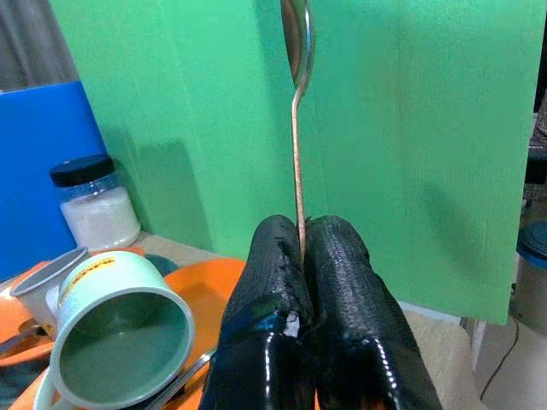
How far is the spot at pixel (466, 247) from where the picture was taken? 27 cm.
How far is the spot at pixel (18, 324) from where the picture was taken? 39 cm.
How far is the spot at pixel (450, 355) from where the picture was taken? 29 cm.
